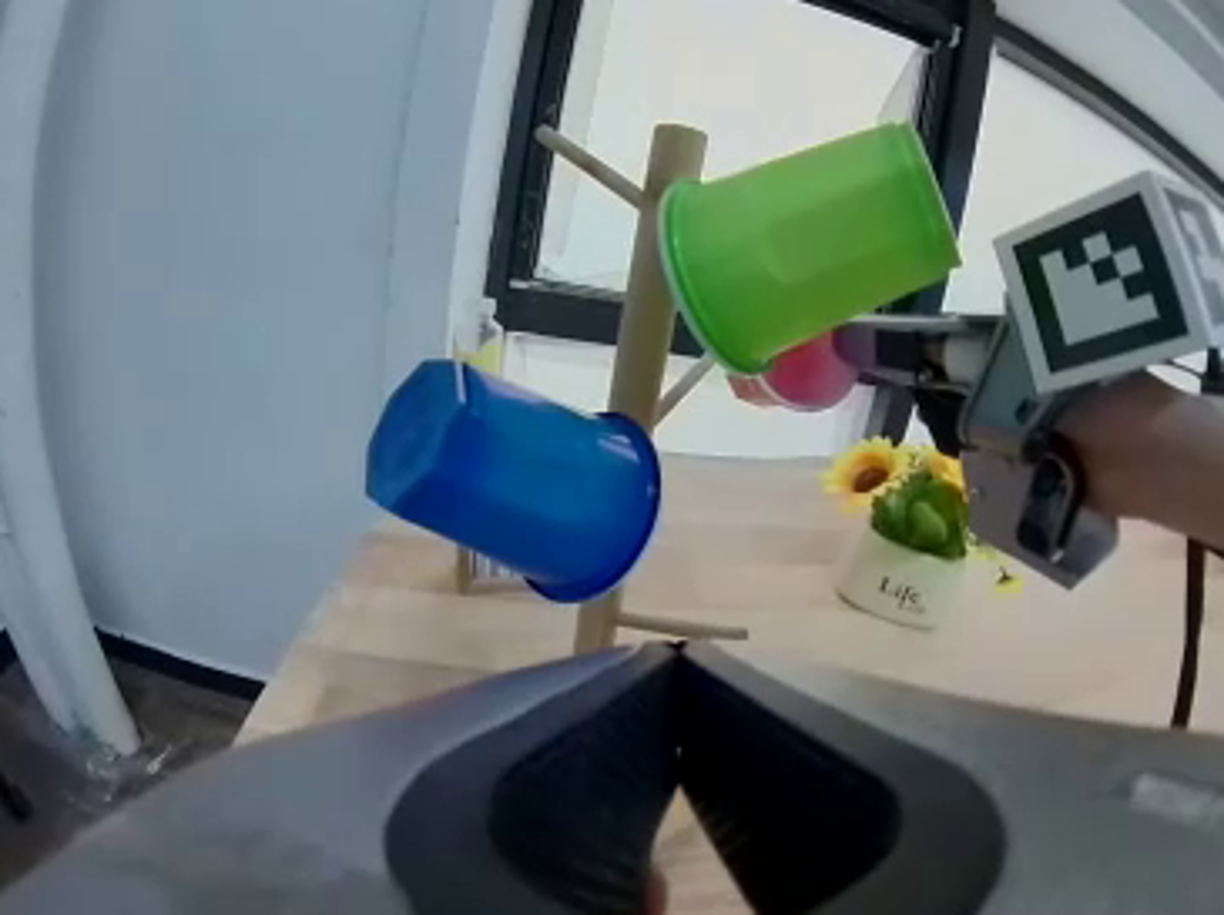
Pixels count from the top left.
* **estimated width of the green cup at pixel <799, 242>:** 5.0cm.
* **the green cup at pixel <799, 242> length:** 8.0cm.
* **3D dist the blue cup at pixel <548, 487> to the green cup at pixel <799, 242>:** 9.9cm.
